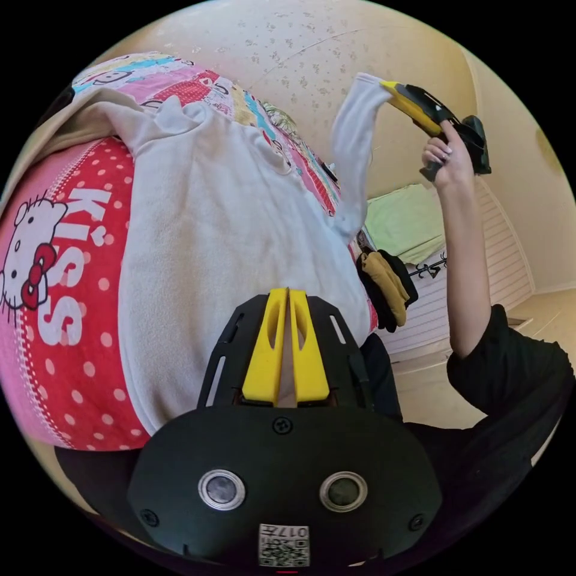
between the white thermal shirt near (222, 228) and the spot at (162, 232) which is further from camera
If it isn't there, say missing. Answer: It would be the white thermal shirt near (222, 228).
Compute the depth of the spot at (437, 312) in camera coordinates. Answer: About 188.8 cm from the camera.
